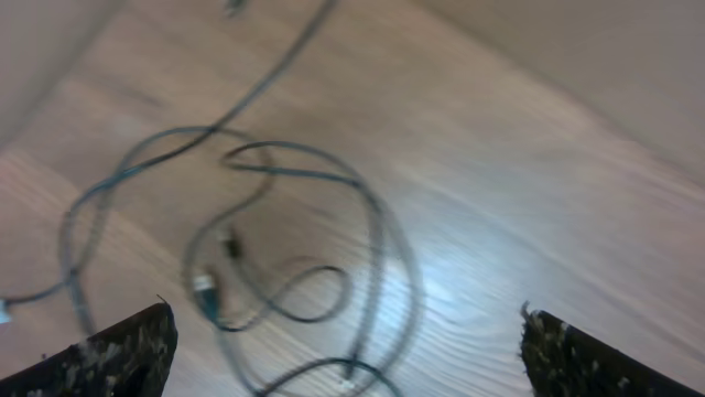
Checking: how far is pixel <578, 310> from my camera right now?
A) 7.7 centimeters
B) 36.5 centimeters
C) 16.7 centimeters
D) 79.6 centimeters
B
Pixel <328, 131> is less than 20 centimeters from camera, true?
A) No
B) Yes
A
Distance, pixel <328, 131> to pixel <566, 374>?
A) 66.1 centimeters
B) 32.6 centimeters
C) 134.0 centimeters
B
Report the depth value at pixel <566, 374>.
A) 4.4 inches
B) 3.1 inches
B
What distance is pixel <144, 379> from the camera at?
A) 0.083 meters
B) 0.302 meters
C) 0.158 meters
A
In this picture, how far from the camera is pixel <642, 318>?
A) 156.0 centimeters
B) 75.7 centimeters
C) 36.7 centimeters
C
